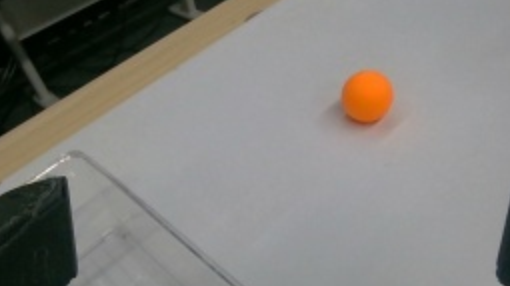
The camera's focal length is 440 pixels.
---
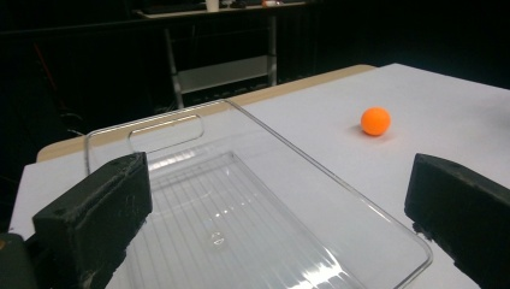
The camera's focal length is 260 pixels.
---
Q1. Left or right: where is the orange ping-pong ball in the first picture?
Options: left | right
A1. right

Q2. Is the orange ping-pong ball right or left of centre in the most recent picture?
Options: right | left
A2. right

